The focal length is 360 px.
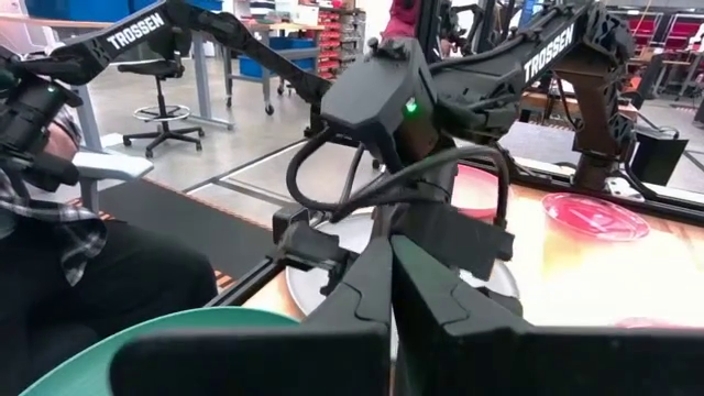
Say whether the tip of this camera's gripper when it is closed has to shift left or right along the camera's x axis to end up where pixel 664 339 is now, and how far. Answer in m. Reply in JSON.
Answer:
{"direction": "right", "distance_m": 0.021}

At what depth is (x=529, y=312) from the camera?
0.397 m

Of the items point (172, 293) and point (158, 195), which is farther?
point (158, 195)

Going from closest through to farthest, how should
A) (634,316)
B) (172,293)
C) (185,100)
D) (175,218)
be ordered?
(634,316) → (172,293) → (175,218) → (185,100)

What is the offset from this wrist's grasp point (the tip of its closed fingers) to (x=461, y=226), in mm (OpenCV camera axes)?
(54, -3, 99)

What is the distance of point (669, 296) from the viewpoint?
1.433 ft

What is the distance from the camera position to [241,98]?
5.247 metres

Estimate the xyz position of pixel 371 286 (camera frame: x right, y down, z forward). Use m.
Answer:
(0.004, 0.017, 0.072)

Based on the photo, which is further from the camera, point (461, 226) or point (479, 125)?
point (479, 125)

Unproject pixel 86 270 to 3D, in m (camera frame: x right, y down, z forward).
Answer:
(-0.483, 0.129, 0.648)

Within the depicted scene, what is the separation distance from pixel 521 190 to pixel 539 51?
0.442 meters

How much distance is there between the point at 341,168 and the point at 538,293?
110.49 inches

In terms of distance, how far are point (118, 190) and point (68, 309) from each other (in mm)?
2369

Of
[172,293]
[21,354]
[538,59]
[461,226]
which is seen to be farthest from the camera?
[172,293]

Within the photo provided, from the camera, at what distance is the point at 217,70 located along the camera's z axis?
5.640 meters

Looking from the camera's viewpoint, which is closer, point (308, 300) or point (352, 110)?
point (352, 110)

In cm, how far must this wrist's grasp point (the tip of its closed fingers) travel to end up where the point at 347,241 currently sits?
38.4

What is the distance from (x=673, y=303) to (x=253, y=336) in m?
0.570

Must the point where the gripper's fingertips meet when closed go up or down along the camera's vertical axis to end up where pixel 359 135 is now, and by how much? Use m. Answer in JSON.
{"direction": "up", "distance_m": 0.057}

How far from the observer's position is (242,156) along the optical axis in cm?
337.1

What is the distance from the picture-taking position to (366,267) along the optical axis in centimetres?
8.1

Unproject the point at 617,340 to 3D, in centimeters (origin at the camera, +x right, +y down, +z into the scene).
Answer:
(2.6, 1.4, 3.5)

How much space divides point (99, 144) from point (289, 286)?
3523mm

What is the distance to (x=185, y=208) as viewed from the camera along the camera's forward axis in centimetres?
243.3

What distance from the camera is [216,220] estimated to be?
7.545ft

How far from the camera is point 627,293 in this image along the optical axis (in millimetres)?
436

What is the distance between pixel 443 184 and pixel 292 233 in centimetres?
11.3
